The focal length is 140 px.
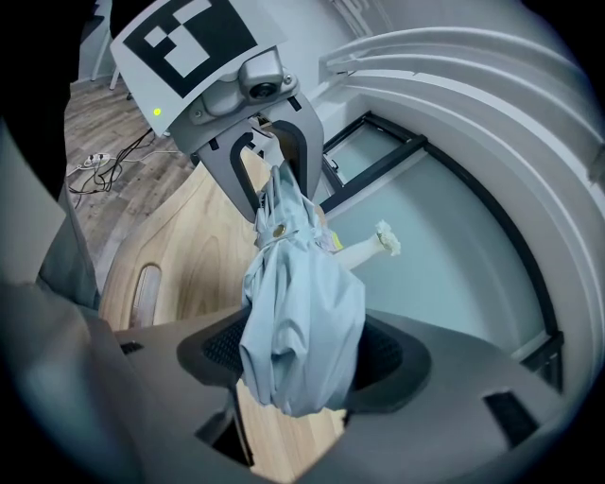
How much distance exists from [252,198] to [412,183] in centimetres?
124.7

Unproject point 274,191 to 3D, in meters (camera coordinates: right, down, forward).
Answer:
(-0.031, -0.049, 0.144)

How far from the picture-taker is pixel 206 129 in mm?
79

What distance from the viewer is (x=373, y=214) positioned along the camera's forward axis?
1067 mm

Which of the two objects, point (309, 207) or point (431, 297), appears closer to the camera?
point (309, 207)

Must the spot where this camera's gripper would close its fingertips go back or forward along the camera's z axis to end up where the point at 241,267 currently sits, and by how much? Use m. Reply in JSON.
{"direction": "forward", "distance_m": 0.180}

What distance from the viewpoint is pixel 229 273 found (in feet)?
0.840

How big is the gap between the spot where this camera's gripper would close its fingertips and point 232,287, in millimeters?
196

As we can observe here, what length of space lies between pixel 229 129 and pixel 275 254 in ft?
0.345

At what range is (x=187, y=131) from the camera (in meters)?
0.076

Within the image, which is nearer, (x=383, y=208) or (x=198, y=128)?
(x=198, y=128)

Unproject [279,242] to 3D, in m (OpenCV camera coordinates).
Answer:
(-0.021, 0.004, 0.119)

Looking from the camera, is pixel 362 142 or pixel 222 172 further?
pixel 362 142

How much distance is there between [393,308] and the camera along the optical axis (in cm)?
75.5

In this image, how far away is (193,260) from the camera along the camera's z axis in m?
0.212

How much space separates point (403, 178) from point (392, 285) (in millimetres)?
845

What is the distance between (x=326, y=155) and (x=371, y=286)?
1.620m

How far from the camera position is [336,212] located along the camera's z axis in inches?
51.51

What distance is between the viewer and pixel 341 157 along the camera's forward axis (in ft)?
4.990

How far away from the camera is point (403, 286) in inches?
30.12

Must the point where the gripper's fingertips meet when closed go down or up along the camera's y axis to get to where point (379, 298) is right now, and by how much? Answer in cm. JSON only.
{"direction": "down", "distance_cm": 35.2}

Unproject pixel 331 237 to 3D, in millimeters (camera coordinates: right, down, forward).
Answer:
(141, 1, 721)

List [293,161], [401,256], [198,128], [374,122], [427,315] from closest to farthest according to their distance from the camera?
[198,128]
[293,161]
[427,315]
[401,256]
[374,122]

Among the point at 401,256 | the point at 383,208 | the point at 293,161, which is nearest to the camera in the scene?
the point at 293,161

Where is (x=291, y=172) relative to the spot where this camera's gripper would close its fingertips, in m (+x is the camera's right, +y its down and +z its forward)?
(-0.006, -0.122, 0.036)

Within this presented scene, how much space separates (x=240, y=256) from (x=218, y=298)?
0.105 m

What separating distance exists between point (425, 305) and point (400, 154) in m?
1.131
